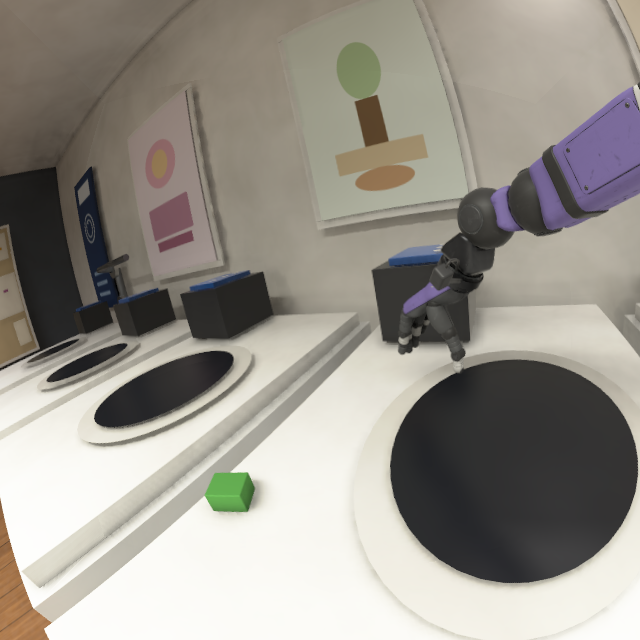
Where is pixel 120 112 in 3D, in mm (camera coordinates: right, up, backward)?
(-1584, 1648, -1813)

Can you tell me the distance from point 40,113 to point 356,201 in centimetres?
296.7

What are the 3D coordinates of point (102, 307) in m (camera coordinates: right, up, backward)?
(-1.882, 0.108, -2.325)

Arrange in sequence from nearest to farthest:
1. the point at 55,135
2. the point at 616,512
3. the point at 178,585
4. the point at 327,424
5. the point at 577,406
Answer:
the point at 616,512, the point at 178,585, the point at 577,406, the point at 327,424, the point at 55,135

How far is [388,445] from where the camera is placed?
449 mm

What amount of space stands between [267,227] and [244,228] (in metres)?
0.154

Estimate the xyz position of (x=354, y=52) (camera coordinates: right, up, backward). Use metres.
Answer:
(0.135, 1.049, -0.941)

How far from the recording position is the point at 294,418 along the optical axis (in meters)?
0.602

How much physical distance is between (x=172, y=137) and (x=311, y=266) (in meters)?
1.183

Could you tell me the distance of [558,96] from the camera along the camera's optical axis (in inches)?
27.62

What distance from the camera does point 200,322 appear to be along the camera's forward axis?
48.93 inches

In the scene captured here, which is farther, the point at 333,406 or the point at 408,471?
the point at 333,406

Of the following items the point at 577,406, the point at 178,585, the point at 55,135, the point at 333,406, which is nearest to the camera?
the point at 178,585

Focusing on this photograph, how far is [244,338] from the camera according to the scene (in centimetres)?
119.0

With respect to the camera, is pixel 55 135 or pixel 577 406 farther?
pixel 55 135

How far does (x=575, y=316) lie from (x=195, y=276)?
1.949m

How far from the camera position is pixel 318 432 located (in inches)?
21.38

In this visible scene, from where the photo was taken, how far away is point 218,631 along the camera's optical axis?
0.204 meters

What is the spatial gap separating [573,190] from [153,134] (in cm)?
219.2

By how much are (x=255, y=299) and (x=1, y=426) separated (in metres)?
1.195

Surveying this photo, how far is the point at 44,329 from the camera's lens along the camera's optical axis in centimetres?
282.6

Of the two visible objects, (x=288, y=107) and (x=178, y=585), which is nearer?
(x=178, y=585)

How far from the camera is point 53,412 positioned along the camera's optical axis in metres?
0.793
